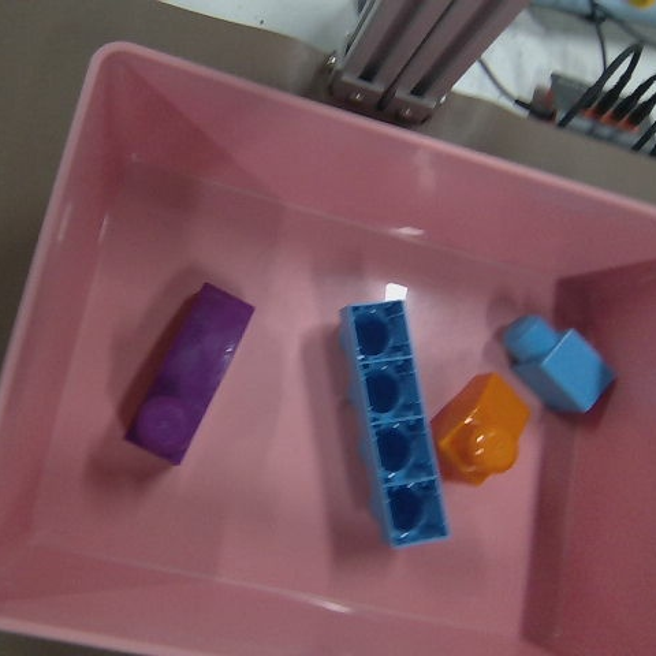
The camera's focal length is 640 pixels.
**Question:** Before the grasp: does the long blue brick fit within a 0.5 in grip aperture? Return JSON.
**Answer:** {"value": false}

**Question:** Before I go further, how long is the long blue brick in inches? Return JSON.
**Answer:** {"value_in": 5.1}

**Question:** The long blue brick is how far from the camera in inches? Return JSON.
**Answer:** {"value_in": 13.3}

